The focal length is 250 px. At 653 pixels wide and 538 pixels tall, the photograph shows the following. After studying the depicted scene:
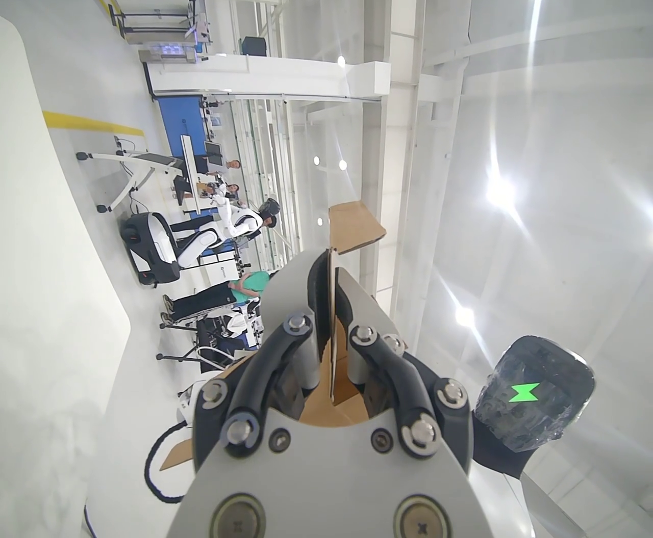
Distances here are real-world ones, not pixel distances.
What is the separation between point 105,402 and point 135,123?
408.9 cm

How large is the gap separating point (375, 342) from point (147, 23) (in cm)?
513.8

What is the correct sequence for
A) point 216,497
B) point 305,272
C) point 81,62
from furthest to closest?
point 81,62
point 305,272
point 216,497

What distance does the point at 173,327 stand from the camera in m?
2.530

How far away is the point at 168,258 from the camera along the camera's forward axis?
2214 mm

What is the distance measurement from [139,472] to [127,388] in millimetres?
533

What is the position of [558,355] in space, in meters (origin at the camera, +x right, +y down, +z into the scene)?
(0.425, 0.166, 0.434)

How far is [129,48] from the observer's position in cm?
325.2

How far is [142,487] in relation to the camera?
1405 millimetres

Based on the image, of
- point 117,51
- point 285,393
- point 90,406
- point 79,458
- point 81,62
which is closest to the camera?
point 285,393

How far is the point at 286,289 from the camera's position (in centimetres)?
10.8

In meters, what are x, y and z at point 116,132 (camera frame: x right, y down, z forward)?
(-2.261, -1.419, 2.379)

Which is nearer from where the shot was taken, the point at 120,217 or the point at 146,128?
the point at 120,217

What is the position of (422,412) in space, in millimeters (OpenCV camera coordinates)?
(23, 38, 62)

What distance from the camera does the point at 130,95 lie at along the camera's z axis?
3.008 meters

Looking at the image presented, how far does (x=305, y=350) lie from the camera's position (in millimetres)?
85

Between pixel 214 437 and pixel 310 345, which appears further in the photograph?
pixel 310 345

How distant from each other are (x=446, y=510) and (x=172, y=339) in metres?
3.226

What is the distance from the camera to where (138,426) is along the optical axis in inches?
62.39

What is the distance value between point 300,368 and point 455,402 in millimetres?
50

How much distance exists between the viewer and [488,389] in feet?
1.596

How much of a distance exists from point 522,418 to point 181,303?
10.770ft

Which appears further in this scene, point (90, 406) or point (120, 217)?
point (120, 217)
